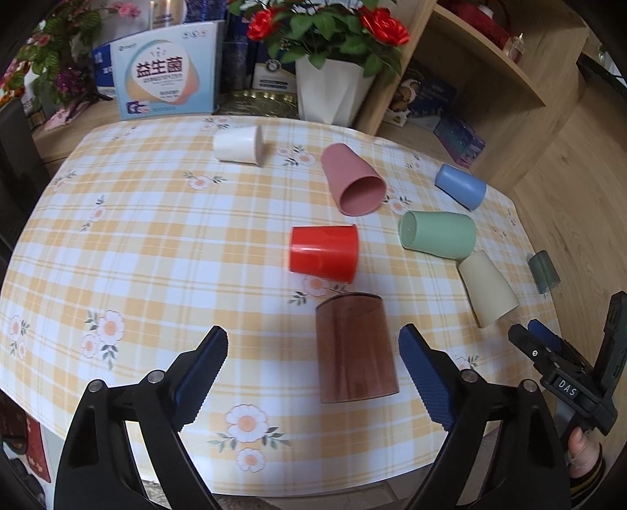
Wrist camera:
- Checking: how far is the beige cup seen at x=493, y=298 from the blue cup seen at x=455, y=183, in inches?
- I'd say 10 inches.
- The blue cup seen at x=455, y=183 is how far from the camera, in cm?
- Close to 41 centimetres.
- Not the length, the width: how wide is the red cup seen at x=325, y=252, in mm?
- Close to 66 millimetres.
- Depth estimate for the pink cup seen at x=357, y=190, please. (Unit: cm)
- Looks like 35 centimetres.
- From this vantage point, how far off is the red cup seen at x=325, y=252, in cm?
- I'd estimate 23 centimetres.
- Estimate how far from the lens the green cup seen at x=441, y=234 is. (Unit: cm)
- It's roughly 29 centimetres from the lens.
